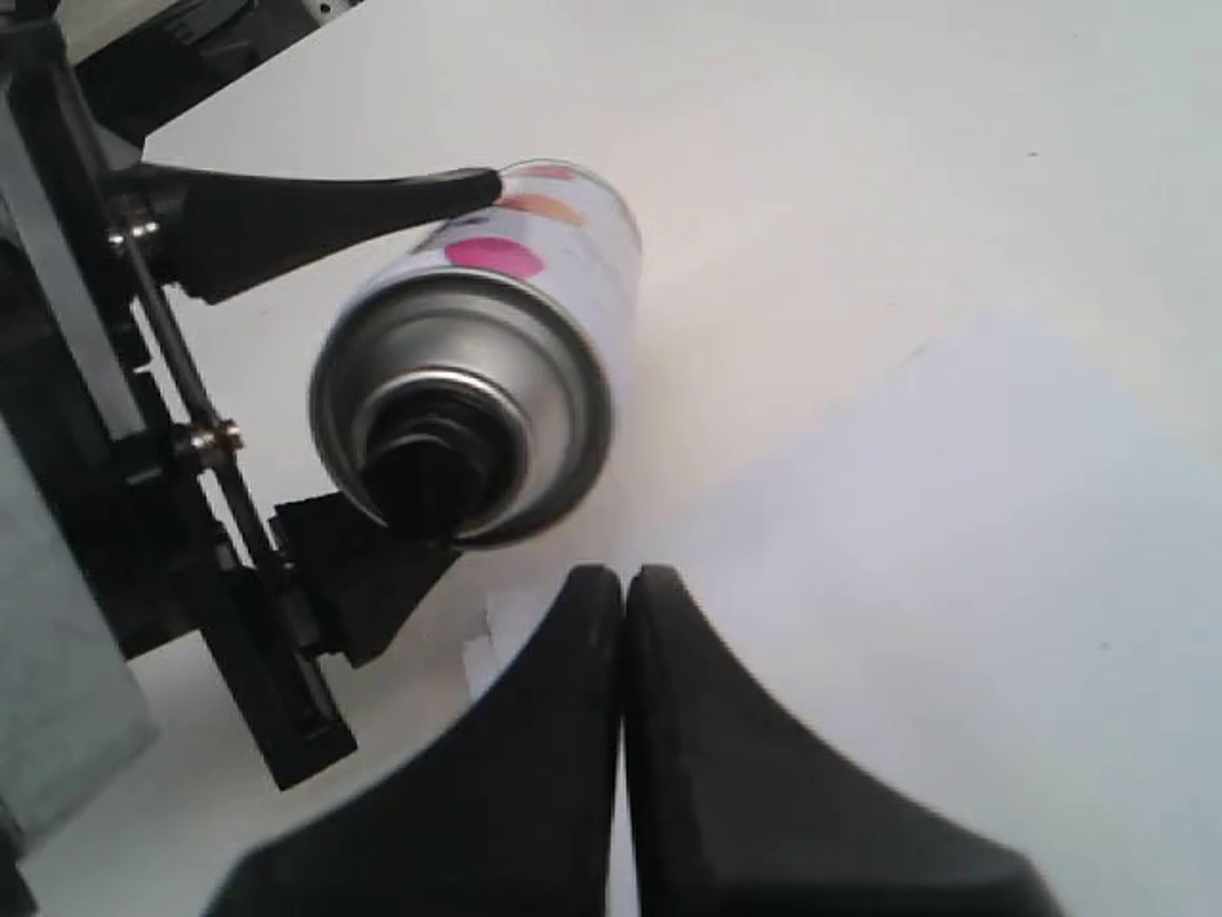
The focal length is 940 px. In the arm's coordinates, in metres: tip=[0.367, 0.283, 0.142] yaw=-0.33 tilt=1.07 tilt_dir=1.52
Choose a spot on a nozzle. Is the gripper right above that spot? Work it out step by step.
Nozzle: at (424, 480)
Spot straight below the gripper: (887, 907)
Gap right in the image ≈ -0.038 m
Gap up in the image ≈ 0.043 m
Image right, in the arm's axes = (cos(yaw), sin(yaw)) = (cos(-0.33), sin(-0.33)) = (0.946, -0.324)
Image up, in the arm's axes = (-sin(yaw), cos(yaw)) = (0.324, 0.946)
Move = gap right × image right + gap up × image up = -0.038 × (0.946, -0.324) + 0.043 × (0.324, 0.946) = (-0.022, 0.053) m
Goal = tip + move = (0.367, 0.283) + (-0.022, 0.053) = (0.345, 0.336) m
Length of the move = √((-0.022)² + 0.053²) = 0.057 m
Lined up (within 0.02 m)? 0.057 ≥ 0.02, so no
